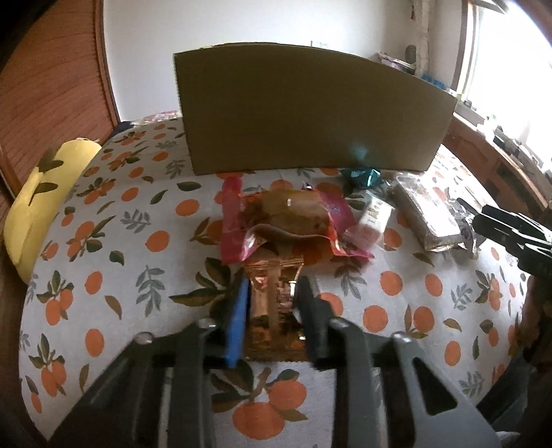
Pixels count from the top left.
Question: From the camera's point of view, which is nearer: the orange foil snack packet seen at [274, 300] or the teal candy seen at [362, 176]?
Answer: I'd say the orange foil snack packet.

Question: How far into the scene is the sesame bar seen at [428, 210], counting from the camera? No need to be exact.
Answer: Looks like 156 millimeters.

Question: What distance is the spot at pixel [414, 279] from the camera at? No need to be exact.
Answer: Looks like 134 millimeters.

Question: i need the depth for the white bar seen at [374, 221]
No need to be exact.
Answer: Somewhere near 150 millimeters.

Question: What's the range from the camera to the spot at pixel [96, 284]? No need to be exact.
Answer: 115 millimeters.

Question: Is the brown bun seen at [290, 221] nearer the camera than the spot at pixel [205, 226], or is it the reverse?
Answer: the brown bun seen at [290, 221]

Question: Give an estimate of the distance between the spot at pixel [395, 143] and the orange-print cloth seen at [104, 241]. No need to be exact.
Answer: They're about 308 millimeters apart.

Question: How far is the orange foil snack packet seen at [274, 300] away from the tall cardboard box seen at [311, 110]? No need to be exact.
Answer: Straight line: 151 millimeters.

